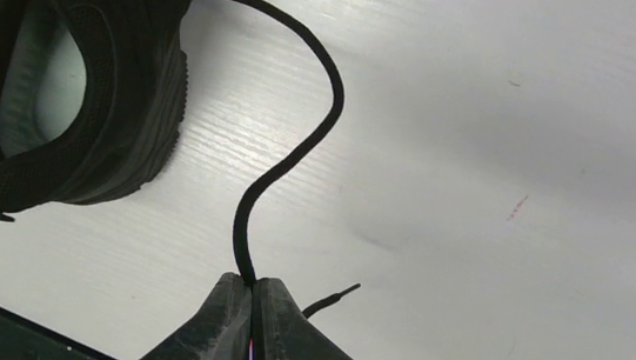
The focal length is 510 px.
Question: From where this photo was taken, how far away is the surface at <420, 213>? In inches, please. Number only.
Answer: 11.9

Question: How far is the surface at <306, 144> from where the picture was taken? In inches, please. Number only.
Answer: 11.6

Question: Estimate the true distance between the surface at <47, 345> and the surface at <456, 71>. In inches, please. Number only.
Answer: 13.2

Question: Has the surface at <326, 86> got more than 6.8 inches of space between it and the camera?
Answer: yes

